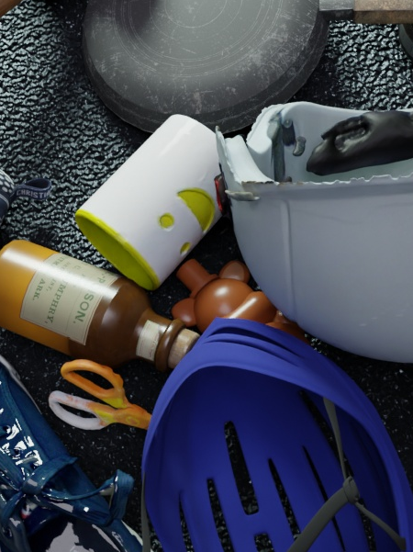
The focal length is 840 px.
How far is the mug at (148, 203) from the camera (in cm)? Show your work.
Endpoints: (214, 133), (99, 253)
Physical size ≈ 12.4 cm
Size in the image = sqrt((214 - 99)^2 + (253 - 133)^2) = 166 px
Depth = focal length * physical size / size in the image = 840 * 12.4 / 166 = 62.7 cm
